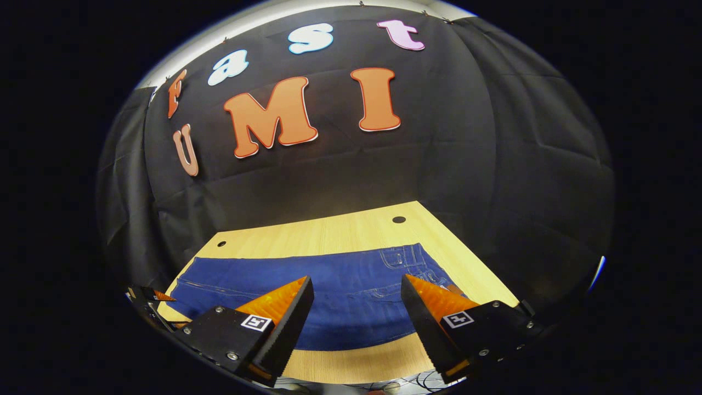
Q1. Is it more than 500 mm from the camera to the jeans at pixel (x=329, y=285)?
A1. No

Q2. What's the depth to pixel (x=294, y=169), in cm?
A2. 67 cm

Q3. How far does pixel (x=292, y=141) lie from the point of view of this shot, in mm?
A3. 608 mm

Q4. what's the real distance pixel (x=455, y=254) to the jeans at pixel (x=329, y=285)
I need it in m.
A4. 0.35 m

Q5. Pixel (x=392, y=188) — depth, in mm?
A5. 758 mm

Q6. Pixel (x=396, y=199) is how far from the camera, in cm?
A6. 79 cm

